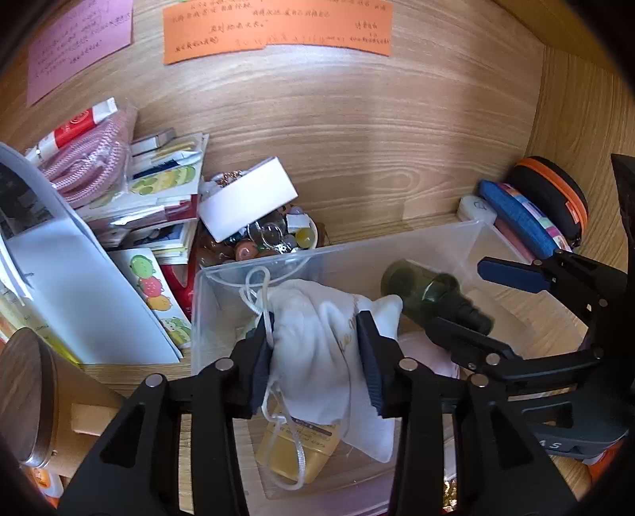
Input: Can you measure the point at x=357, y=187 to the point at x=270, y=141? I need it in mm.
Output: About 112 millimeters
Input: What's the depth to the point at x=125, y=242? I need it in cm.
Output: About 11.9 centimeters
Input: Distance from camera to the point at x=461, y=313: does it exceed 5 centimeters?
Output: Yep
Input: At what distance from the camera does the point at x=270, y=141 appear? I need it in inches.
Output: About 8.2 inches
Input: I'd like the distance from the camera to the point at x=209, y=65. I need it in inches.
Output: About 5.6 inches
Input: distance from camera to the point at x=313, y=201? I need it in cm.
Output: About 26.6 centimeters
